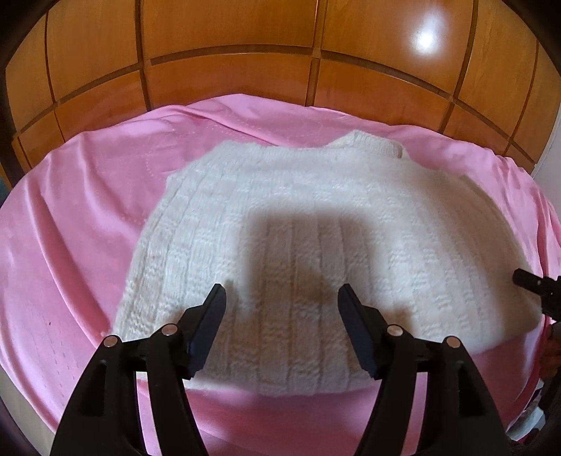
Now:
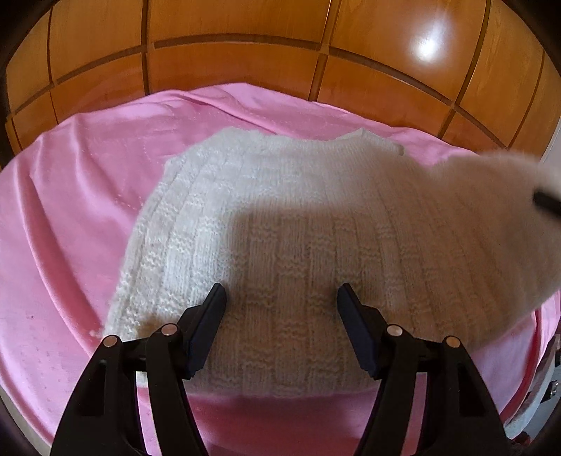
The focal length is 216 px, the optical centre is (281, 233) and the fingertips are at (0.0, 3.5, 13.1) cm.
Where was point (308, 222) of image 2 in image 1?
[295, 231]
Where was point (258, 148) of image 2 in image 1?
[254, 160]
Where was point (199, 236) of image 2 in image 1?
[195, 246]
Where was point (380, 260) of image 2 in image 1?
[368, 265]
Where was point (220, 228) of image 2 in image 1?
[213, 239]
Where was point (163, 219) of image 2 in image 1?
[164, 233]
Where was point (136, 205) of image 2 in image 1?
[141, 220]
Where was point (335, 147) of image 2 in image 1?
[329, 154]
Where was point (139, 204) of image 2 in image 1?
[142, 220]
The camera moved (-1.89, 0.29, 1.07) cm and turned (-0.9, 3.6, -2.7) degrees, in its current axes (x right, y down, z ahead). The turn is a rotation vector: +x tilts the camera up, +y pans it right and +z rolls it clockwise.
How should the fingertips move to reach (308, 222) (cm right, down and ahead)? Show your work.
Same point in image 1: (295, 231)
Lens distortion: small
Without the rotation = (295, 231) rotated by (0.9, -3.6, 2.7) degrees = (282, 228)
Parallax in x = 282 − 308 = -26 px
Pixels from centre = 282 − 281 = 1 px
Depth = (focal length × move right − pixels from centre × move ahead) ÷ parallax = (216 × (-1.89) − 1 × 1.07) ÷ (-26) = (-408.24 − 1.07) ÷ (-26) = -409.31 ÷ (-26) = 15.7 cm
Right of the camera = (x − centre x) × depth ÷ focal length = (308 − 281) × 15.7 ÷ 216 = 2.0 cm
Down from the camera = (y − centre y) × depth ÷ focal length = (222 − 233) × 15.7 ÷ 216 = -0.8 cm
From the fingertips = (right, down, depth) − fingertips = (2.0, -0.8, 15.7) − (0.0, 3.5, 13.1) = (2.0, -4.3, 2.6) cm
Between the fingers? no
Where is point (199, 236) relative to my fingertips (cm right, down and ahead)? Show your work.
Same point in image 1: (195, 246)
Lens distortion: small
Without the rotation = (195, 246) rotated by (0.9, -3.6, 2.7) degrees = (178, 238)
Parallax in x = 178 − 199 = -21 px
Pixels from centre = 178 − 281 = -103 px
Depth = (focal length × move right − pixels from centre × move ahead) ÷ parallax = (216 × (-1.89) − (-103) × 1.07) ÷ (-21) = (-408.24 − (-110.21)) ÷ (-21) = -298.03 ÷ (-21) = 14.2 cm
Right of the camera ≈ -5.6 cm
Down from the camera ≈ 0.2 cm
From the fingertips = (right, down, depth) − fingertips = (-5.6, 0.2, 14.2) − (0.0, 3.5, 13.1) = (-5.6, -3.3, 1.1) cm
Between the fingers? no
